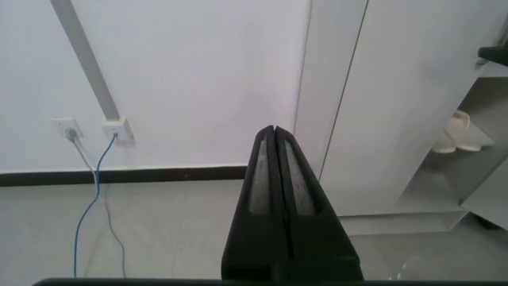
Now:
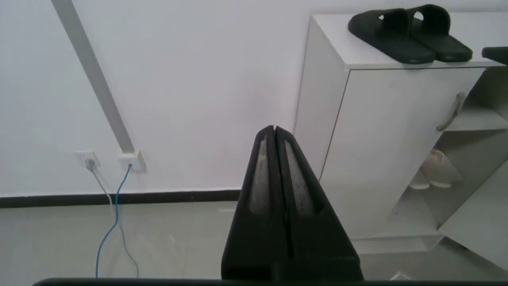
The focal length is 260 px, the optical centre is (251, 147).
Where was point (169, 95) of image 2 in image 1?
[156, 48]
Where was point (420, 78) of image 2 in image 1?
out of view
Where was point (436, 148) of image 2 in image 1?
[460, 110]
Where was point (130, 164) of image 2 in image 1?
[115, 134]
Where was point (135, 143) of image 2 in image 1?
[120, 109]
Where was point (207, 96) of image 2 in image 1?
[200, 49]
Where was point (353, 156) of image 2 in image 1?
[371, 101]
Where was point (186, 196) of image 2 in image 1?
[179, 174]
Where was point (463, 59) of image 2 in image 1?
out of view
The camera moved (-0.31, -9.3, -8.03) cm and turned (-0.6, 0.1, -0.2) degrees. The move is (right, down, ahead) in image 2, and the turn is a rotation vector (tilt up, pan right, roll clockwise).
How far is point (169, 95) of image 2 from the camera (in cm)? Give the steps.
Match in image 1: (156, 48)
Lens distortion: small
Without the rotation = (156, 48) rotated by (0.6, -0.1, 0.2) degrees = (155, 44)
Disparity in y = 44 - 95 = -51 px
Pixels from centre = 44 - 147 = -103 px
Depth = (focal length * move down - pixels from centre * move ahead) / disparity = (260 * (-9.3) - (-103) * (-8.03)) / (-51) = (-2418 - 827.09) / (-51) = -3245.09 / (-51) = 63.6 cm
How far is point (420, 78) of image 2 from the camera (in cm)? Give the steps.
Match in image 1: out of view, so can't triangulate
Depth ≈ 38.0 cm
